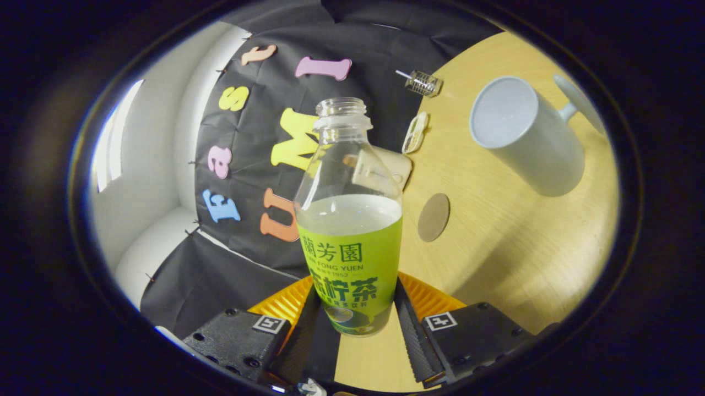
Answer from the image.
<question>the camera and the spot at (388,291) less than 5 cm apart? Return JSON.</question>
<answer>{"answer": false}</answer>
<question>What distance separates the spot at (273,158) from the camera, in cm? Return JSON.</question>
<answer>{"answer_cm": 82.5}</answer>
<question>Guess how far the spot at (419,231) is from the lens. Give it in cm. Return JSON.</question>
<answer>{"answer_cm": 40.2}</answer>
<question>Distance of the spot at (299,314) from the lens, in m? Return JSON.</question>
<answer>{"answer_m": 0.076}</answer>
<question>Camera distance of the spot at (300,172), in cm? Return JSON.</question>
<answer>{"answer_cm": 84.2}</answer>
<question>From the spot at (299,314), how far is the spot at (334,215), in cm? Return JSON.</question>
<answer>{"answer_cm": 7.0}</answer>
